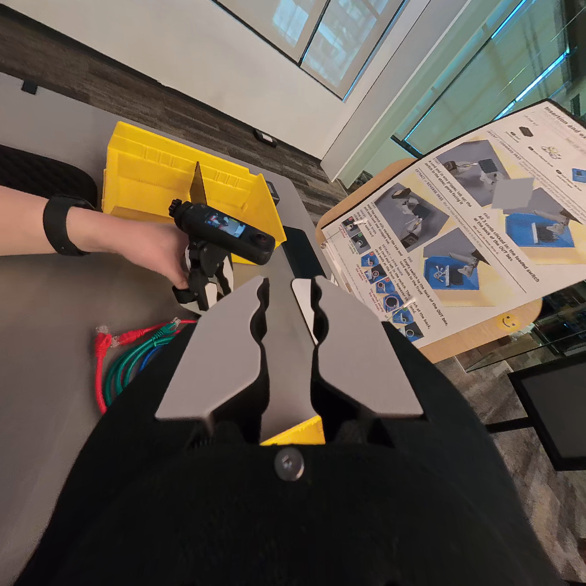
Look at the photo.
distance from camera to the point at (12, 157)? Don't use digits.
three hundred seventy-two millimetres
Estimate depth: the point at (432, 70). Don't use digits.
two thousand seven hundred twelve millimetres
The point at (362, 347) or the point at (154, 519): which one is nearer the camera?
the point at (154, 519)
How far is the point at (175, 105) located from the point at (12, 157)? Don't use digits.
two thousand five hundred eight millimetres
